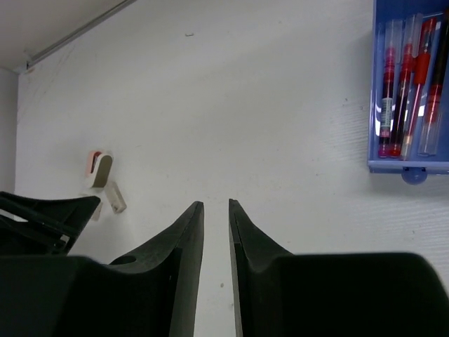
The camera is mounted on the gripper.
1. Along the approach axis only, how far from the fingertips to the small white eraser block near (113,193)?
Around 7.4 inches forward.
2. How should I move, left or right, to get my gripper in line with the small white eraser block near (113,193)?
From what I can see, left.
